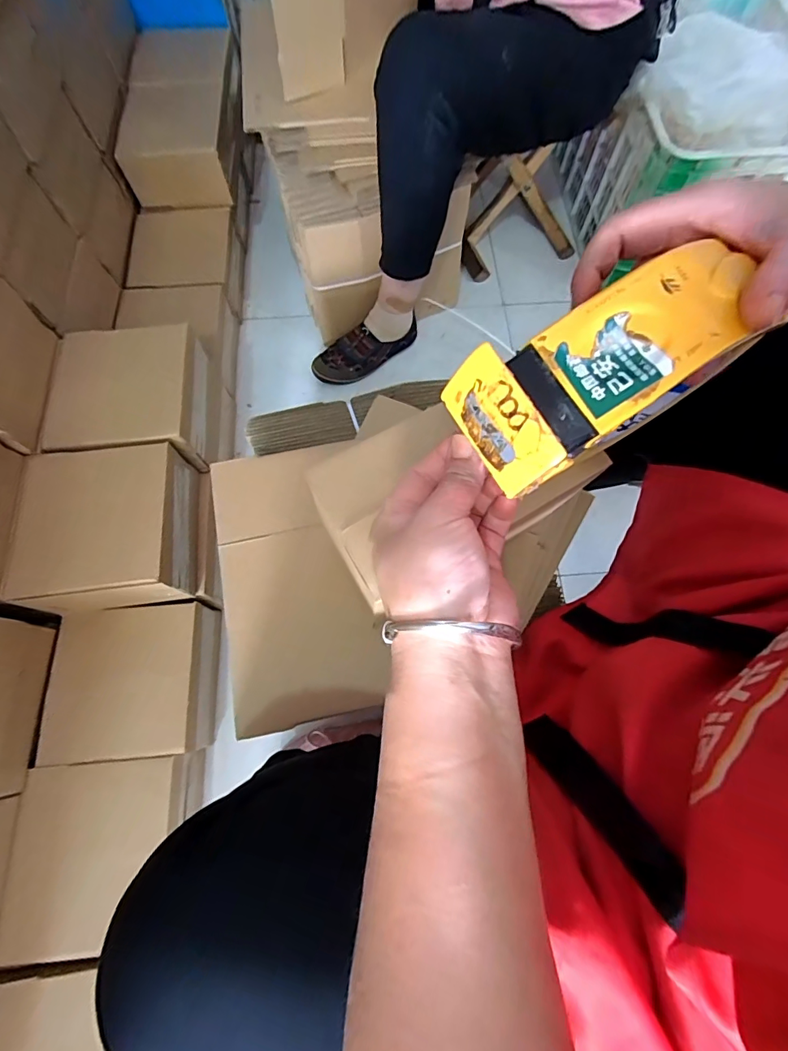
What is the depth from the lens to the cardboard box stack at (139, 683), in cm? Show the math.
Edge pixels: (47, 686), (217, 686)
True size parallel to the image plane ≈ 24.6 cm
Apparent size = 217 - 47 = 170 px
Focal length ≈ 450 px
Depth = focal length · true size / apparent size = 450 · 24.6 / 170 = 65.1 cm
